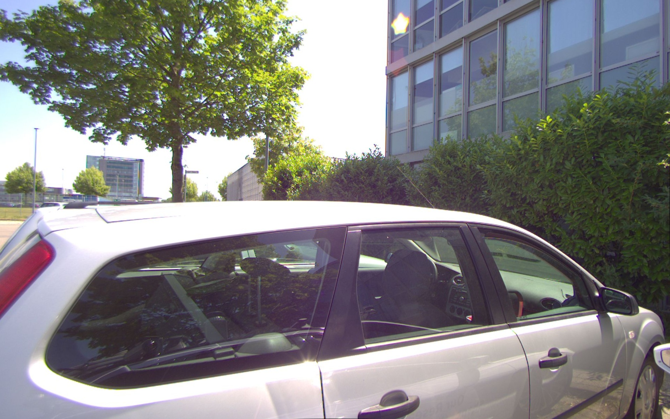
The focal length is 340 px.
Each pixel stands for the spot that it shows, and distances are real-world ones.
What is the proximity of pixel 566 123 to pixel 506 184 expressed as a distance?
1.21 m

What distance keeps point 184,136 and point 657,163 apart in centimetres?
941

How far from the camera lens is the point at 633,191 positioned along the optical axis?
417 cm

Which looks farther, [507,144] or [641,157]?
[507,144]

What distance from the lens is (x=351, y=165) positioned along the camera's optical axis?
9.15m

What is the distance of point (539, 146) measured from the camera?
5.33 meters

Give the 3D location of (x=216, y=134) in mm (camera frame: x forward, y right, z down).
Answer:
(11647, -4121, -2526)

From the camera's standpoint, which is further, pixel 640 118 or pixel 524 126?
pixel 524 126

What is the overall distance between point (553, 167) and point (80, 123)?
35.3 ft

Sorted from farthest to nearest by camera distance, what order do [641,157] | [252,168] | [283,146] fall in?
[283,146] → [252,168] → [641,157]

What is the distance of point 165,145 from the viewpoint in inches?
369

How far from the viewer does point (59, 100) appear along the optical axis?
8.77 m

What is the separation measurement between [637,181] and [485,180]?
81.4 inches

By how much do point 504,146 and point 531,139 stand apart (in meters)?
0.47

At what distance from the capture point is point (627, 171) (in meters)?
4.14

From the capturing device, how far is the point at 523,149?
5.38 metres

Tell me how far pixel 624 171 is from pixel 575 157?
0.64 metres

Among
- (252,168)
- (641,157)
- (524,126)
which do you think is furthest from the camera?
(252,168)

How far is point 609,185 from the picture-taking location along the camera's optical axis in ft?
14.4

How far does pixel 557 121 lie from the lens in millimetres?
4948

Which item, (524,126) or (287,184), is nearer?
(524,126)

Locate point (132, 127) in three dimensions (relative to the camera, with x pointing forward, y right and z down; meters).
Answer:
(10.86, -6.49, -2.55)

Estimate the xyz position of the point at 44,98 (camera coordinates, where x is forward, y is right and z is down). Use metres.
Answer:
(8.66, -7.38, -2.74)
